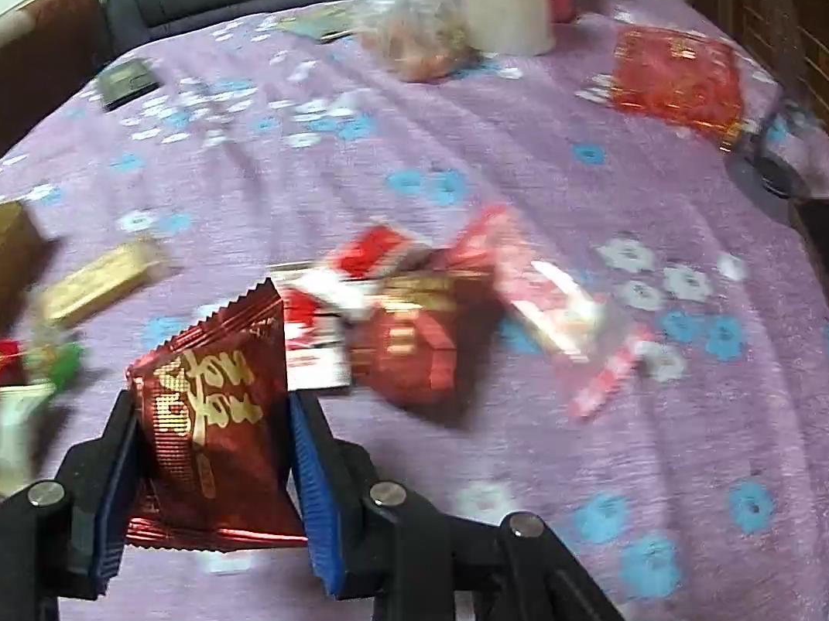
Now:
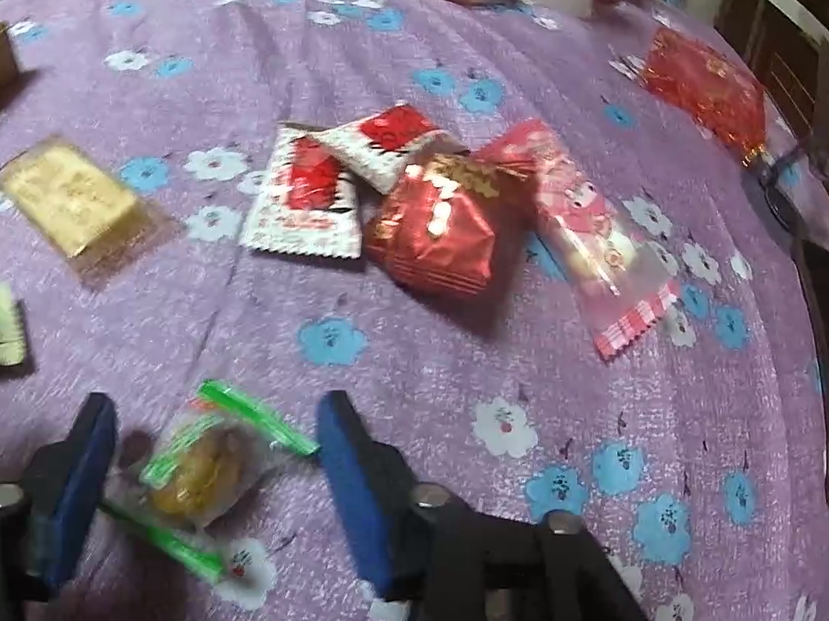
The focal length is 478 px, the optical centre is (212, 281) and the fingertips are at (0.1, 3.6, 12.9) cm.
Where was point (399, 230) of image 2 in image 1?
[374, 356]
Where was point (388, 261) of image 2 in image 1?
[370, 382]
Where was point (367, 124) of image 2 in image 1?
[341, 257]
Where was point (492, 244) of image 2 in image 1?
[454, 352]
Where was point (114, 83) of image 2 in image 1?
[127, 245]
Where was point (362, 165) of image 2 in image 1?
[340, 300]
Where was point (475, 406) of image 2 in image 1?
[455, 493]
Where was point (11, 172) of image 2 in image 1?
[54, 345]
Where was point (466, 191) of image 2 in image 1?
[425, 311]
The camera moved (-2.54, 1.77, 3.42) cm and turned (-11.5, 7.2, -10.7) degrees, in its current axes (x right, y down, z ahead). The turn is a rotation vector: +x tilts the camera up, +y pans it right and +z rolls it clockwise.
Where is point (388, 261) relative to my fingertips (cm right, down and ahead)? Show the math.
In image 1: (370, 382)
Lens distortion: small
Corrected for the turn = (370, 382) rotated by (11.5, -7.2, 10.7) degrees = (291, 304)
Shift in x = 291 - 388 = -97 px
Pixels from centre = 291 - 212 = 79 px
Depth = (focal length * move right - pixels from centre * move ahead) / shift = (478 * (-2.54) - 79 * 3.42) / (-97) = (-1214.12 - 270.18) / (-97) = -1484.3 / (-97) = 15.3 cm
Right of the camera ≈ 5.9 cm
Down from the camera ≈ -0.7 cm
From the fingertips = (right, down, depth) - fingertips = (5.9, -0.7, 15.3) - (0.1, 3.6, 12.9) = (5.8, -4.3, 2.4) cm
Between the fingers? no
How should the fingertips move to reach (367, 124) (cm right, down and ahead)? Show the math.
In image 1: (341, 257)
Lens distortion: too large to triangulate
Depth by eye ≈ 16.9 cm
Right of the camera ≈ 5.9 cm
Down from the camera ≈ -6.0 cm
From the fingertips = (right, down, depth) - fingertips = (5.9, -6.0, 16.9) - (0.1, 3.6, 12.9) = (5.8, -9.6, 4.0) cm
Between the fingers? no
